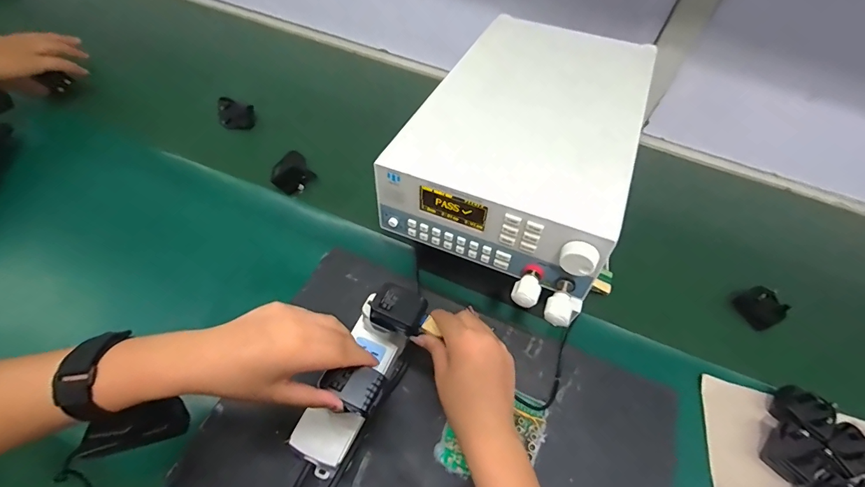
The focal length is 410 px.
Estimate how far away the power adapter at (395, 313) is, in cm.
40.6
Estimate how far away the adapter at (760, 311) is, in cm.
52.9
